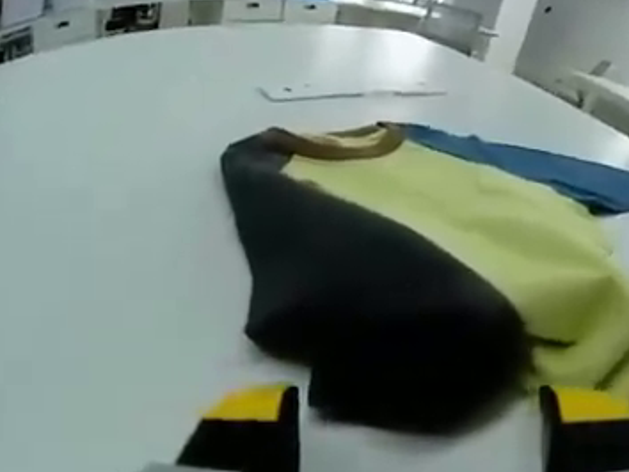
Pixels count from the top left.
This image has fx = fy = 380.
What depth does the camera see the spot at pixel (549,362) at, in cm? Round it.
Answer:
14 centimetres
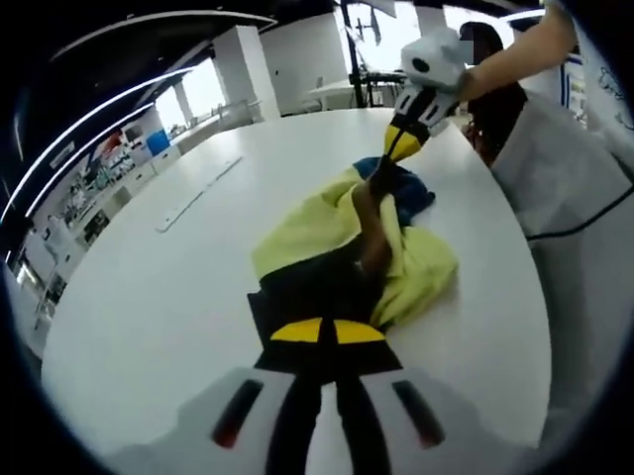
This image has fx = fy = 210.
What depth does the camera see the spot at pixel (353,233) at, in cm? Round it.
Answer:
16 centimetres
